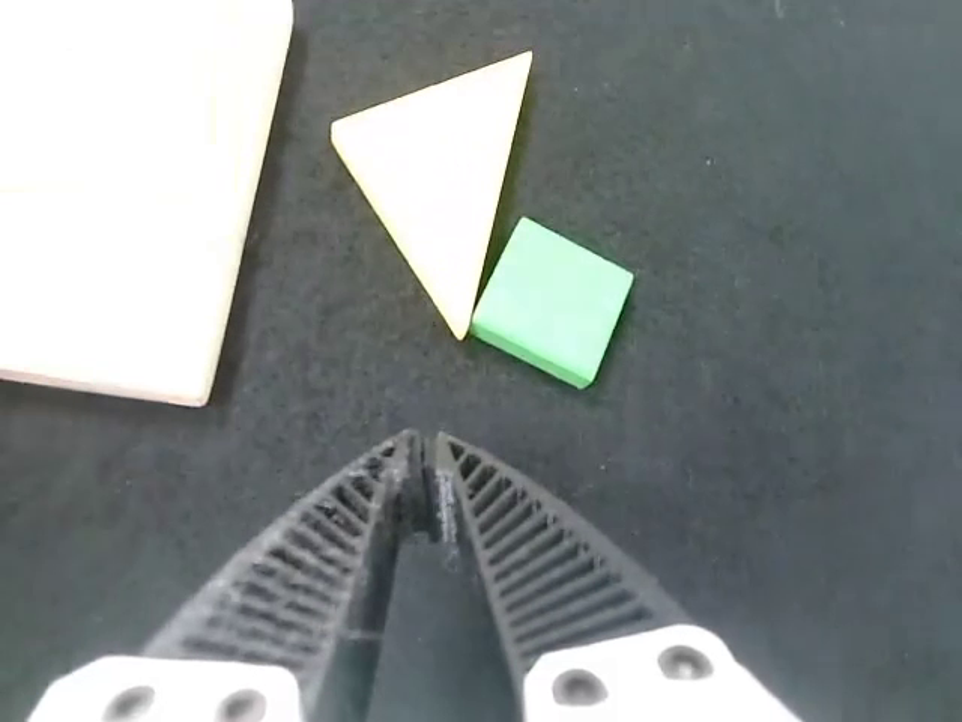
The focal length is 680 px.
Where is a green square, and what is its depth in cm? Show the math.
Position in the image: (552, 301)
Endpoints: (491, 273), (612, 333)
Size in the image = sqrt((612 - 491)^2 + (333 - 273)^2) = 135 px
Real size: about 3.6 cm
Distance = focal length * real size / size in the image = 680 * 3.6 / 135 = 18.1 cm
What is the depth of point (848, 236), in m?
0.223
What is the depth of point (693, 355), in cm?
19.5
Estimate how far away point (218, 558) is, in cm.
15.0
